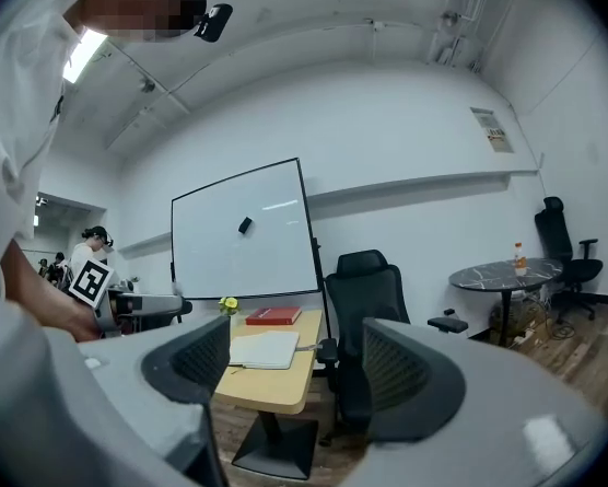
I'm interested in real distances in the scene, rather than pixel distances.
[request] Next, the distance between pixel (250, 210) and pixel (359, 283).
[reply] About 903 mm.
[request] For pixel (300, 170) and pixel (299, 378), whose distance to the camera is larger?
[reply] Pixel (300, 170), by depth.
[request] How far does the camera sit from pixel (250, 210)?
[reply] That's 1098 mm.
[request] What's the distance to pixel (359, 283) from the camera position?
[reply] Maybe 1102 mm.
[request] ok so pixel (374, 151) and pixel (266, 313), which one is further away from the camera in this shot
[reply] Pixel (374, 151), it's more distant.
